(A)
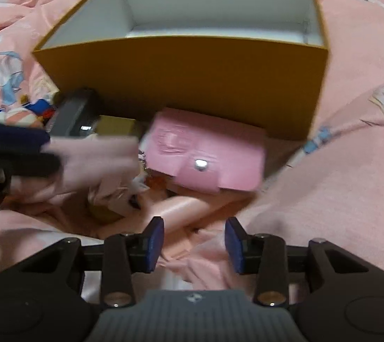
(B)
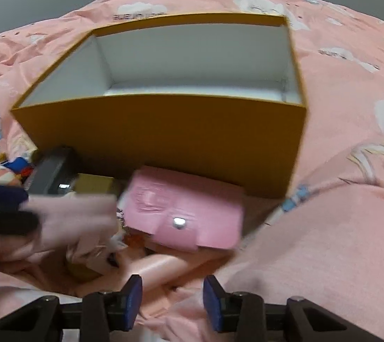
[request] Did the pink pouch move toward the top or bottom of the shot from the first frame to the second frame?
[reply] bottom
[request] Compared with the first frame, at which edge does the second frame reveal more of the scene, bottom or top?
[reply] top
